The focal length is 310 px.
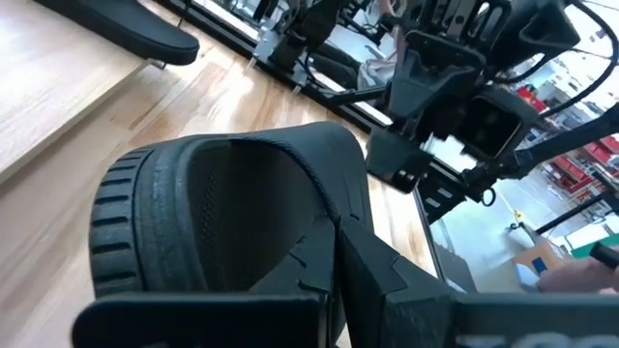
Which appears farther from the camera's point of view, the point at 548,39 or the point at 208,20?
the point at 208,20

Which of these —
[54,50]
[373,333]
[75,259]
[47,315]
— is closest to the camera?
[373,333]

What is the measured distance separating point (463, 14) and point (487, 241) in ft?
11.039

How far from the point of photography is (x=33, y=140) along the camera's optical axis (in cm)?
25.0

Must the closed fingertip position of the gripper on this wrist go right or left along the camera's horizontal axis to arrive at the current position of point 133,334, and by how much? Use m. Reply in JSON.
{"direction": "left", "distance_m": 0.030}

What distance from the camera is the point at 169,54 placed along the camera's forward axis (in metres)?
0.381

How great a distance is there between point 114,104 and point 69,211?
0.158m

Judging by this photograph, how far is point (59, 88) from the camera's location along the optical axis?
29.2cm

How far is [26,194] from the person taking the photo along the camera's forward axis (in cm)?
25.6

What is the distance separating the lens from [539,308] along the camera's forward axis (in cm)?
3.5

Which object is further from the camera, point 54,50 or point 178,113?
point 178,113

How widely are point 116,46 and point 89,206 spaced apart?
0.673ft

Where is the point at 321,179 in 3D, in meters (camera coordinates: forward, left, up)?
(0.118, -0.004, -0.001)

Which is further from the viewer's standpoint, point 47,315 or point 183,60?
point 183,60

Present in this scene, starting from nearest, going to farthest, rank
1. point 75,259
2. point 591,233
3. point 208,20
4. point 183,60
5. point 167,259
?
point 167,259 < point 75,259 < point 183,60 < point 208,20 < point 591,233

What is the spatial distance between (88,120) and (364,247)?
37.0cm

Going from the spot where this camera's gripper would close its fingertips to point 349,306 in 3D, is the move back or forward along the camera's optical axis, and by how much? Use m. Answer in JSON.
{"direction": "back", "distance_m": 0.026}

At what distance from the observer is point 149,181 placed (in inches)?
3.79

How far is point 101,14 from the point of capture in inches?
13.49

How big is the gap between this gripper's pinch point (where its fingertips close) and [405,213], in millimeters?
522

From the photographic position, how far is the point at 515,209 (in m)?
3.866

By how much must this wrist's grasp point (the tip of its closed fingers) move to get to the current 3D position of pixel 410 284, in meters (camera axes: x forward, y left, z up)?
(-0.049, -0.009, -0.002)

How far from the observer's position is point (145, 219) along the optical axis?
3.51 inches

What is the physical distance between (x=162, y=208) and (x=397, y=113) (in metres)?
0.166

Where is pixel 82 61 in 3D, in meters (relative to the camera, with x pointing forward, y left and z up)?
(0.327, 0.242, 0.122)

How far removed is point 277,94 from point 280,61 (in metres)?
0.089

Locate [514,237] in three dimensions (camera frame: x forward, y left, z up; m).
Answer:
(3.534, -2.305, -0.690)
